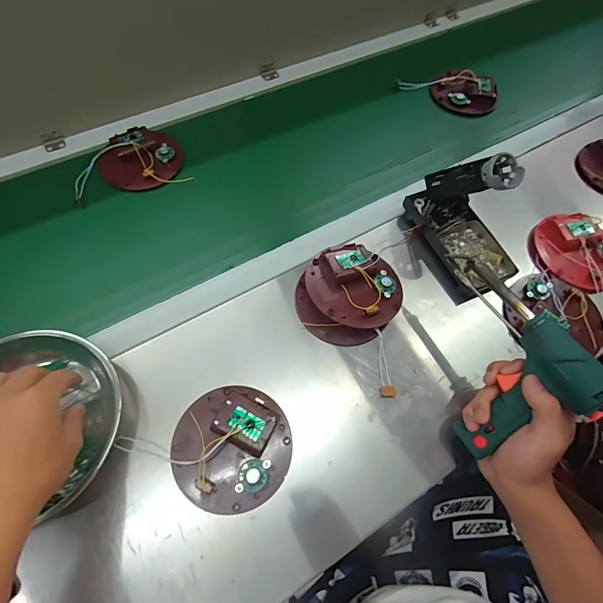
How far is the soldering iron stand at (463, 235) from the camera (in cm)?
46.4
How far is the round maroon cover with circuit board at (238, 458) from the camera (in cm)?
37.4
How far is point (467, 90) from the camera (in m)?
0.635
